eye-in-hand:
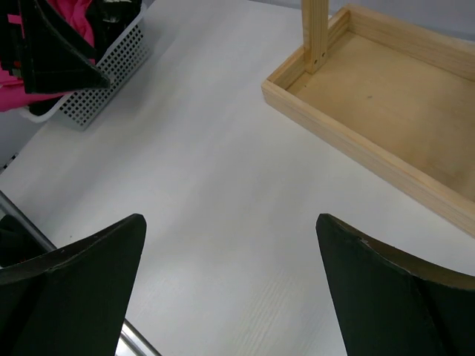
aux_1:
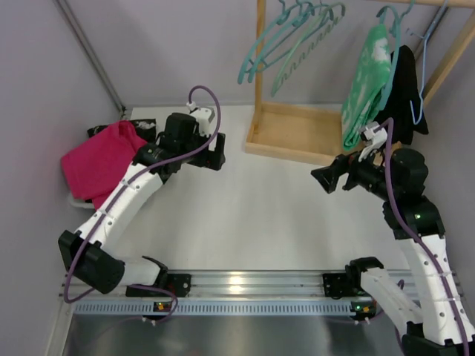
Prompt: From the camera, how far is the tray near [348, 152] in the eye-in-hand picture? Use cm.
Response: The depth is 45.7 cm.

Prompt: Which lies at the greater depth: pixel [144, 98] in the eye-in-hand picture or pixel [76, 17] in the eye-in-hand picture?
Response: The farther one is pixel [144, 98] in the eye-in-hand picture.

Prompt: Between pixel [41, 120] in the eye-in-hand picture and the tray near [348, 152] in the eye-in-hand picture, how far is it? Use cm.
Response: That's roughly 57.4 cm.

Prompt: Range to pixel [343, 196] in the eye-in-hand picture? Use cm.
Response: Depth: 44.1 cm.

